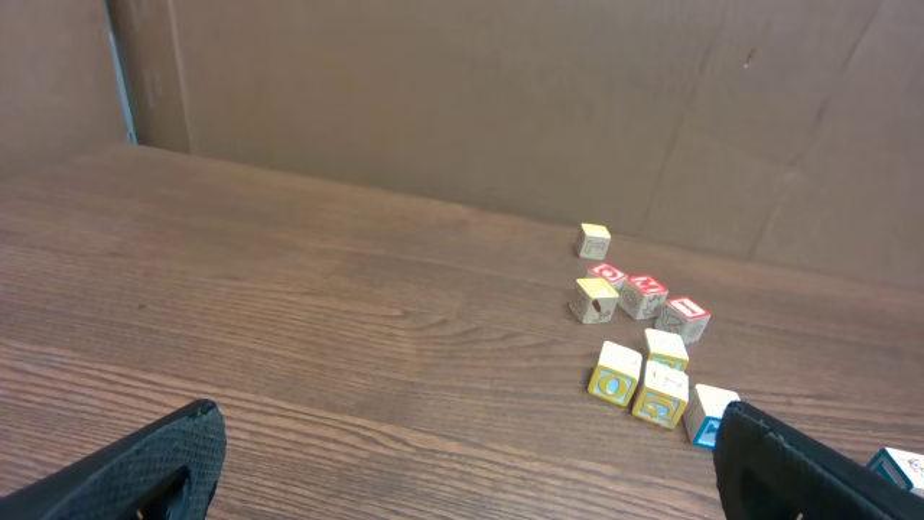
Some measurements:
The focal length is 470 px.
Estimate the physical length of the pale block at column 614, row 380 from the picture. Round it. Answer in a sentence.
A ruler laid along the pale block at column 614, row 380 would read about 4 centimeters.
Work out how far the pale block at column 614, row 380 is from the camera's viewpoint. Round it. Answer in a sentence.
In this image, the depth of the pale block at column 614, row 380 is roughly 34 centimeters.
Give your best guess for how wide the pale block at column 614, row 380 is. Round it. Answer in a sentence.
The physical width of the pale block at column 614, row 380 comes out to 3 centimeters.
